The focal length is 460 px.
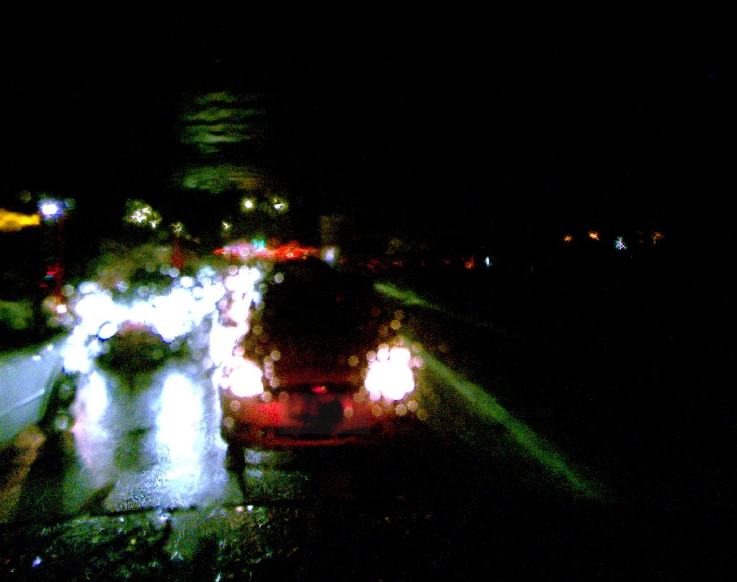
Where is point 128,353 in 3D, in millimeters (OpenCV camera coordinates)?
(-4196, 1082, 7775)

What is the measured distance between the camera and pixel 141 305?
25.9ft

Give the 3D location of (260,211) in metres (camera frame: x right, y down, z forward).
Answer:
(-18.79, -13.81, 77.64)

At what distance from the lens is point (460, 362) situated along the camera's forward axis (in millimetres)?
6967

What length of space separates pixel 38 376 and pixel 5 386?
1.53 ft

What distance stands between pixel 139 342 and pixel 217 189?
1468cm

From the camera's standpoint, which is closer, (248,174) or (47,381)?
(47,381)

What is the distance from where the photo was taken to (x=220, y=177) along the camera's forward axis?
1802 centimetres

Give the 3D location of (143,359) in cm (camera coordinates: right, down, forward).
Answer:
(-397, 119, 786)

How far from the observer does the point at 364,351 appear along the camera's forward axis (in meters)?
4.19

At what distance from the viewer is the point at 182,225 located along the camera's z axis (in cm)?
7214

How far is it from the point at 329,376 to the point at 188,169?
15392mm

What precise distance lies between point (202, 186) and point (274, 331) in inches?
660

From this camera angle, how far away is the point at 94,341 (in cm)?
755

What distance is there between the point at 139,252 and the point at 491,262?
56522mm

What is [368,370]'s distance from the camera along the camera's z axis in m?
3.78

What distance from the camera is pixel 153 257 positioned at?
7.89m

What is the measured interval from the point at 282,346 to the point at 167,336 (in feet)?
14.7

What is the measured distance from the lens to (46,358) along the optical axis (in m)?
3.90
